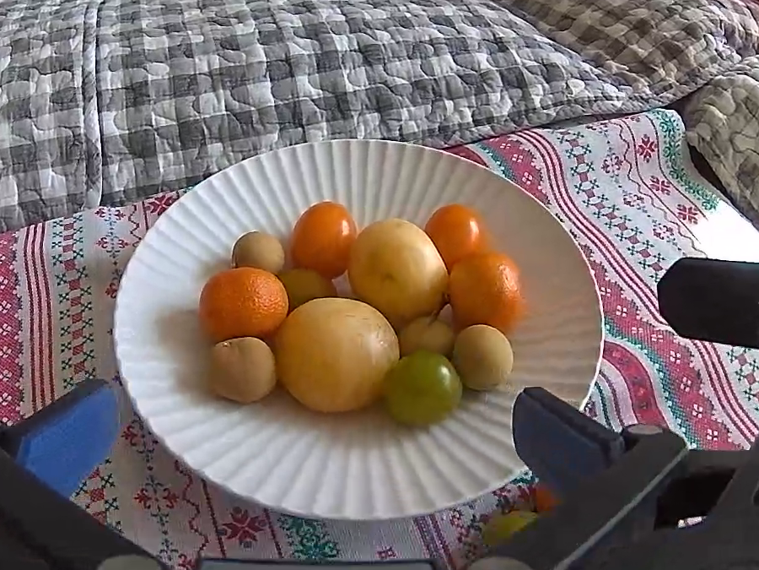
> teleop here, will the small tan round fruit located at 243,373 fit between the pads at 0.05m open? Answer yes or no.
Yes
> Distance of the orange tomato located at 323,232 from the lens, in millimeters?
292
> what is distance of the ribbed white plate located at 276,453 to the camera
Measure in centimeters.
22.4
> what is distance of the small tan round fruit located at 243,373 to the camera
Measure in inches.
9.4
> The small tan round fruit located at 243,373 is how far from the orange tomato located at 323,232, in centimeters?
8.3
